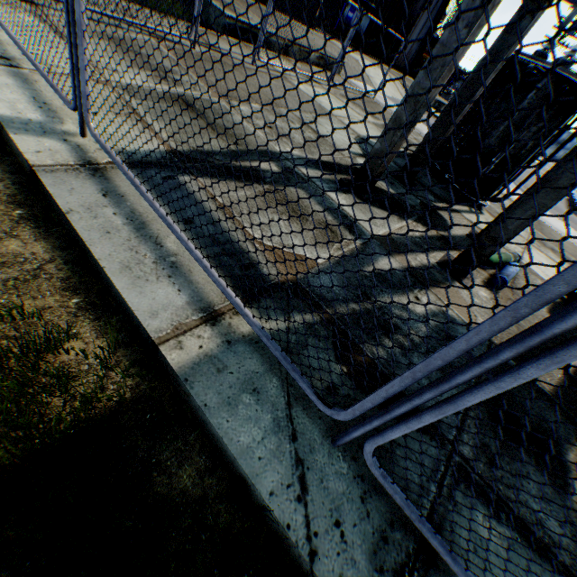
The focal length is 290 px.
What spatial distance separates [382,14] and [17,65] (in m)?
26.6

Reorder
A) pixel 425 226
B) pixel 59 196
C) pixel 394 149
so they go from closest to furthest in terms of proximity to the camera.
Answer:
pixel 59 196
pixel 394 149
pixel 425 226

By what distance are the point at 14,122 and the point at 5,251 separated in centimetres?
155

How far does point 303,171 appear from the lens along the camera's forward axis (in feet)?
15.4

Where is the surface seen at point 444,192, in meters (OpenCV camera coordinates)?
(4.06, -2.51, 7.53)

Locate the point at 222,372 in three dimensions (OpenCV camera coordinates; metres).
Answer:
(-0.45, 0.58, 1.98)

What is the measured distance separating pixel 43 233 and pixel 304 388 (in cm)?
236

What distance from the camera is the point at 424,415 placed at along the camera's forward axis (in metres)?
1.42

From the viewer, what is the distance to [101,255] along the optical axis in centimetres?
218

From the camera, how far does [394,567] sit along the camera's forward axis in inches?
65.0

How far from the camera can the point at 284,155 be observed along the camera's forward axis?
15.8 feet

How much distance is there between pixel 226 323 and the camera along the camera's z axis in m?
2.25

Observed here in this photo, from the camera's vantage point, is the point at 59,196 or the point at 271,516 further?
the point at 59,196

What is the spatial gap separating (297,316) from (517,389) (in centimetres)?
275

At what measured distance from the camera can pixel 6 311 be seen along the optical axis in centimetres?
173

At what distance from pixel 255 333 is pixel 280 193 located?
2.33 m

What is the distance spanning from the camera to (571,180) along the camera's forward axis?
11.1ft

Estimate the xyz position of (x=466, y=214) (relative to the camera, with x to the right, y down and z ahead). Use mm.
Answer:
(4369, -1825, 7078)

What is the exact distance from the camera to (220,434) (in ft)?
5.67

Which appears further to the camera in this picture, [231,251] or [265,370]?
[231,251]

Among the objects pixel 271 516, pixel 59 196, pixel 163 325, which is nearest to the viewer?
pixel 271 516

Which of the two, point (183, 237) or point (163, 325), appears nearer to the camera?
point (163, 325)

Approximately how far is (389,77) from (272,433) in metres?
24.6
